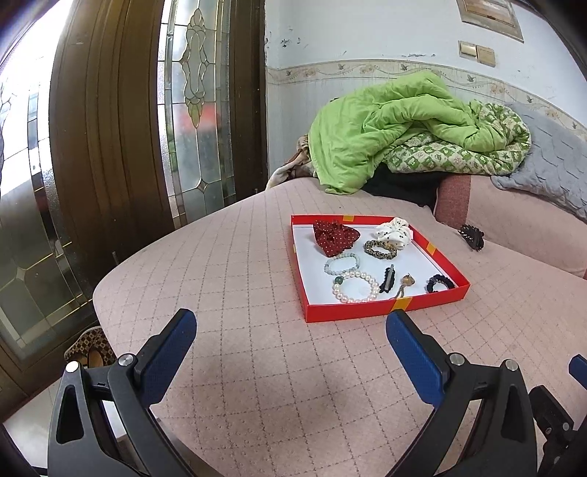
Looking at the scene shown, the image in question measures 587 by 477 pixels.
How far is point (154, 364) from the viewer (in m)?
0.066

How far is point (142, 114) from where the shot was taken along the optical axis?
0.555m

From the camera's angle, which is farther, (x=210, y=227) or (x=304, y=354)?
(x=210, y=227)

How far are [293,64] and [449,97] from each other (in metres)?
0.792

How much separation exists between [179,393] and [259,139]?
3.747 ft

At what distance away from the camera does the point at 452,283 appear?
299mm

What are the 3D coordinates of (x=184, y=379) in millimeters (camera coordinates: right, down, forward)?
(-113, 140, 187)

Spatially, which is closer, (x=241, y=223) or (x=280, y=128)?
(x=241, y=223)

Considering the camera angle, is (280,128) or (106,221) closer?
(106,221)

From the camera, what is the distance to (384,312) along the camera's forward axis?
26.3 cm

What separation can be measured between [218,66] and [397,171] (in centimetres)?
85.7

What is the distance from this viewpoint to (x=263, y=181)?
3.878ft

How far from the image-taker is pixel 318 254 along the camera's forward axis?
0.387 meters

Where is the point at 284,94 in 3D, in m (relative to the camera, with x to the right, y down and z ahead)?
(-0.037, -0.805, 1.010)

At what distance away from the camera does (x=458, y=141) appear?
0.507m

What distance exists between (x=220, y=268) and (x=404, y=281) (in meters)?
0.292

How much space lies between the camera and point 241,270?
0.352m
